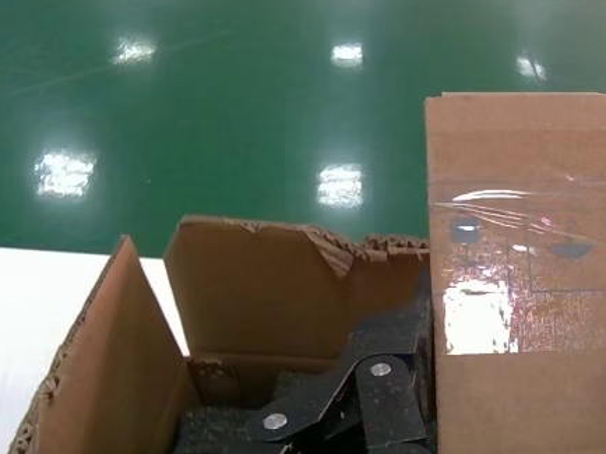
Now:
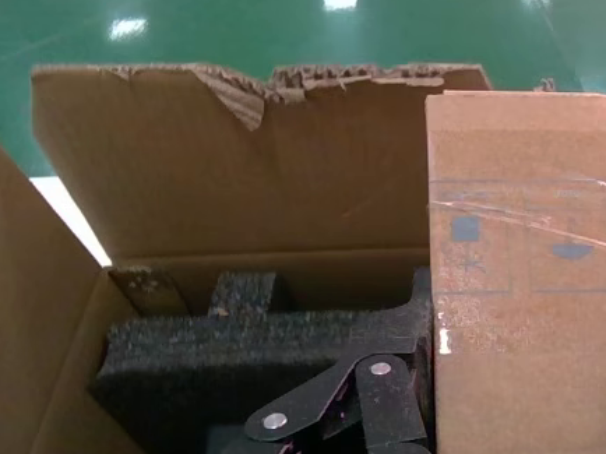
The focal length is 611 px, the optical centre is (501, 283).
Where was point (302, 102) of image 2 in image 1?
[384, 262]
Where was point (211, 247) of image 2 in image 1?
[277, 352]
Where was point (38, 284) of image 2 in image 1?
[147, 379]
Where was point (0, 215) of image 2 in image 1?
[136, 327]
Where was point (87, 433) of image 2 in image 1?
out of view
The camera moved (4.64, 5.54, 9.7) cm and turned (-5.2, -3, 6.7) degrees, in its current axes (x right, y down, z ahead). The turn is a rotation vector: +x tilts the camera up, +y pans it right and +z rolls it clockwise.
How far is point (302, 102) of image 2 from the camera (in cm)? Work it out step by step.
Match in image 1: (384, 262)
Lens distortion: small
Without the rotation = (384, 262) rotated by (5.2, 3, -6.7) degrees = (411, 219)
Parallax in y = 219 - 102 = 117 px
Pixels from centre = 219 - 283 = -64 px
Depth = (focal length · move down - pixels from centre · move ahead) / parallax = (611 · 5.54 - (-64) · 9.7) / 117 = (3384.94 - (-620.8)) / 117 = 4005.74 / 117 = 34.2 cm
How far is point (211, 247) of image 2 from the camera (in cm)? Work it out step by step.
Match in image 1: (277, 352)
Lens distortion: small
Without the rotation = (277, 352) rotated by (5.2, 3, -6.7) degrees = (320, 319)
Parallax in x = 320 - 211 = 109 px
Pixels from centre = 320 - 501 = -181 px
Depth = (focal length · move right - pixels from centre · move ahead) / parallax = (611 · 4.64 - (-181) · 9.7) / 109 = (2835.04 - (-1755.7)) / 109 = 4590.74 / 109 = 42.1 cm
